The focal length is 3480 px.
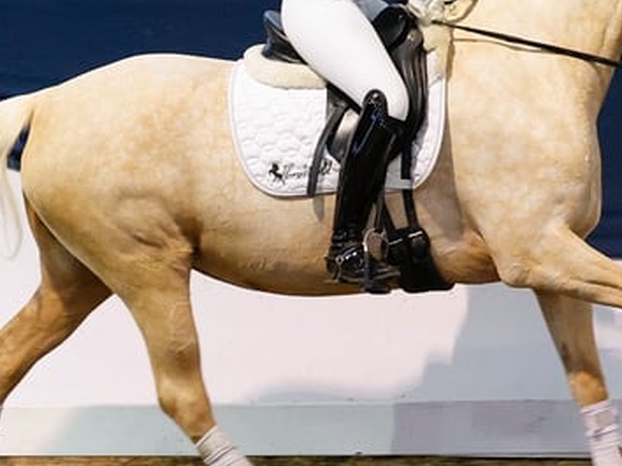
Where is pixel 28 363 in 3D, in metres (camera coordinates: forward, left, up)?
(9.77, 0.79, -0.36)

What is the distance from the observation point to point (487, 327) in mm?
11150

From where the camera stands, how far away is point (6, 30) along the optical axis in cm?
1145

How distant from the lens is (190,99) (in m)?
9.32

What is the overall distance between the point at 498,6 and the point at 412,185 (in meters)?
0.62

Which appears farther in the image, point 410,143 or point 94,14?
point 94,14

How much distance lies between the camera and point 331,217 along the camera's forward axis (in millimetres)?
9136

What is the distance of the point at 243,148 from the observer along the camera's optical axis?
914 cm

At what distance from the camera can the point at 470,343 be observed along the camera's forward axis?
1117cm

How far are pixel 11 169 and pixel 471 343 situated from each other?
1.64 metres

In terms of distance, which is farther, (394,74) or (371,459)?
(371,459)

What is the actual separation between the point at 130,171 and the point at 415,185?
77 centimetres

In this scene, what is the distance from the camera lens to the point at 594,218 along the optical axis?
9.09 meters

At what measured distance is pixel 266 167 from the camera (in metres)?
9.11

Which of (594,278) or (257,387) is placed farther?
(257,387)

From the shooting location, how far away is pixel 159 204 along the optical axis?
364 inches

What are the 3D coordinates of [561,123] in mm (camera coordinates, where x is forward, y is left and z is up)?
(8943, -644, 280)

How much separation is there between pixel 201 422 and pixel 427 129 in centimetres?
100

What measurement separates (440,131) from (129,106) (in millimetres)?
884

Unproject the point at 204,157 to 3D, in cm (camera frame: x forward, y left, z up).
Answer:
(923, 28, 20)

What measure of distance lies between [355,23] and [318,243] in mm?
616
